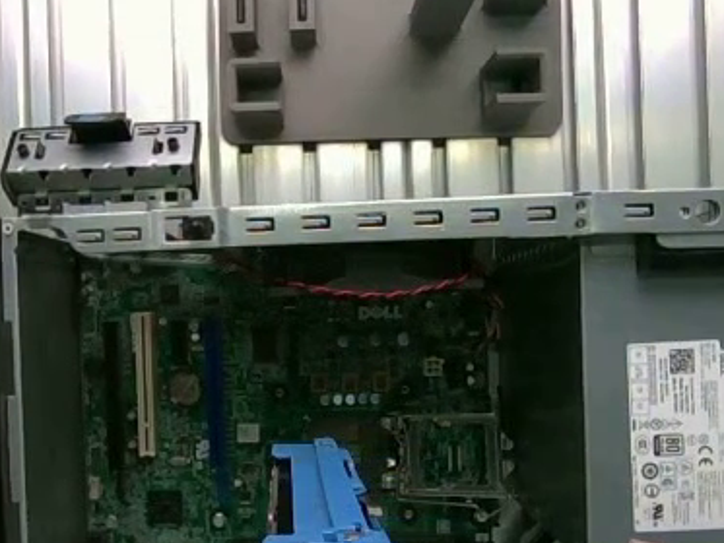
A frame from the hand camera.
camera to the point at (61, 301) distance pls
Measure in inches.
15.7 in.
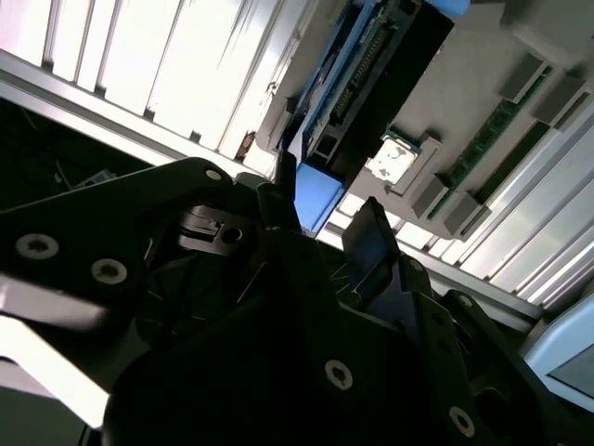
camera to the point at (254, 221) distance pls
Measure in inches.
4.3 in.
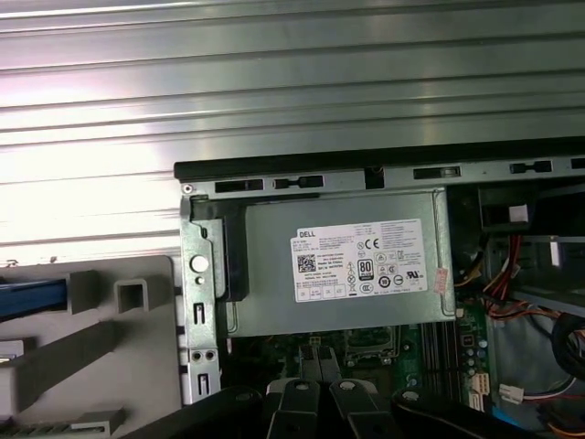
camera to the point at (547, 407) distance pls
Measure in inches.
14.1 in.
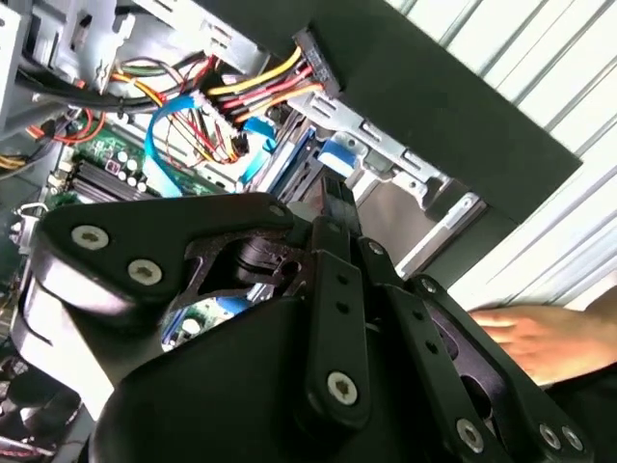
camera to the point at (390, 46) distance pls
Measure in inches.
5.3 in.
